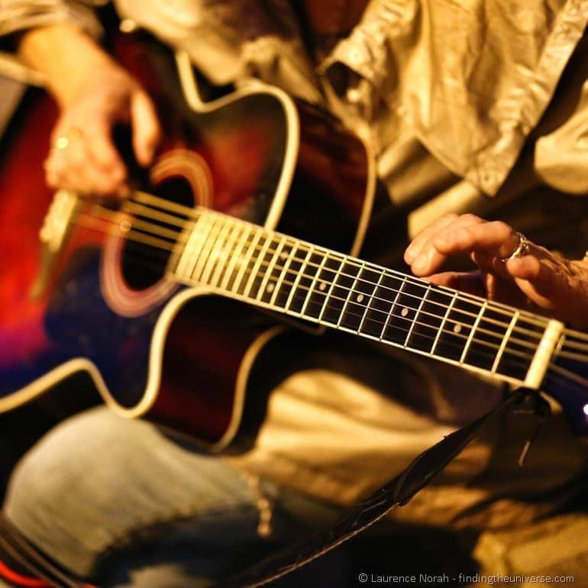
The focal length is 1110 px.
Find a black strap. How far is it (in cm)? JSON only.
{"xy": [376, 500], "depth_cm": 99.2}
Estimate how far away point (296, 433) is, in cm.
127.8
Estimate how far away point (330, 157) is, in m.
1.207
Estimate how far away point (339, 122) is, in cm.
123.3
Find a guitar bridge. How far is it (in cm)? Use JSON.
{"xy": [54, 237], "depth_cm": 143.9}
